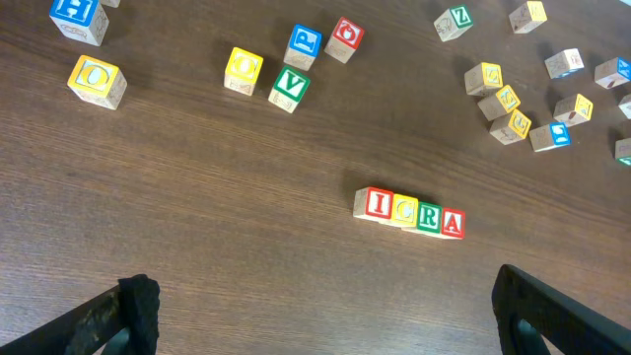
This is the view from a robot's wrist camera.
Seen from the camera, of the spot at (202, 151) and the spot at (487, 43) the further one is the spot at (487, 43).
From where the picture was taken, the spot at (449, 232) is about 346 millimeters away.
Measured from the camera, the closer of the spot at (188, 145) and the spot at (153, 326) is the spot at (153, 326).
The spot at (151, 138) has a depth from the camera of 301 millimeters.
The real-world distance between the spot at (151, 138) and the spot at (335, 106) is approximately 194 millimeters.
The spot at (335, 106) lies at roughly 366 millimeters from the camera.
Taking depth into account, the spot at (487, 43) and the spot at (153, 326) are 526 millimeters apart.
Straight-line distance, the spot at (202, 151) to the spot at (449, 232): 270 millimeters.
